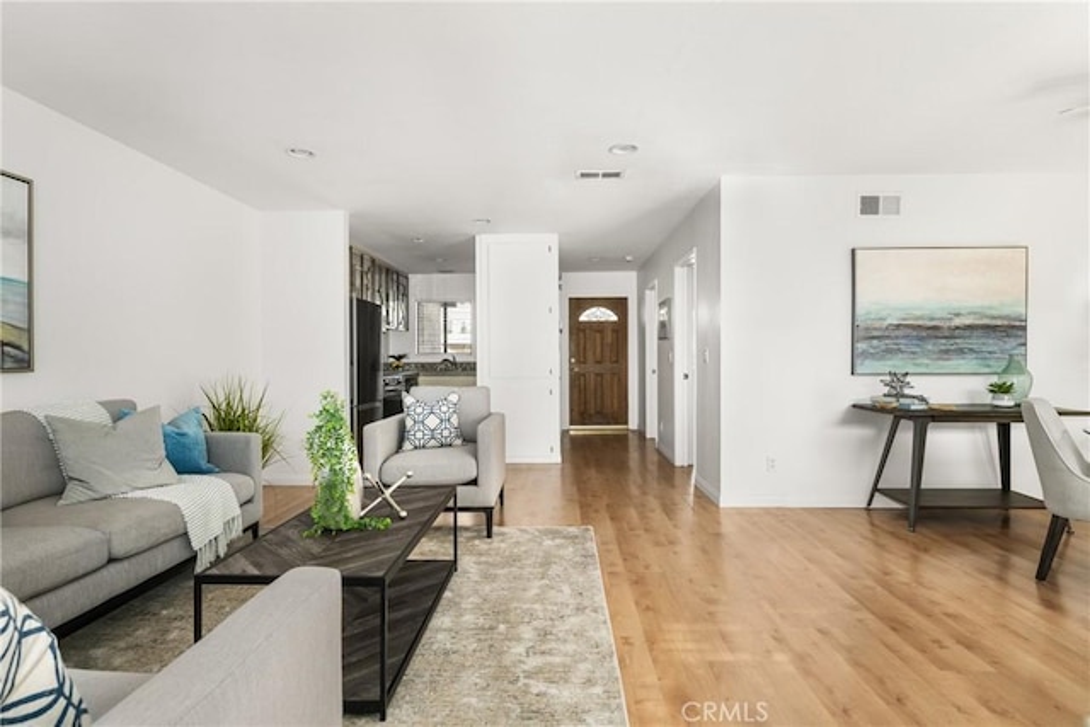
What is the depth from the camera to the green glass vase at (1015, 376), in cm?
404.3
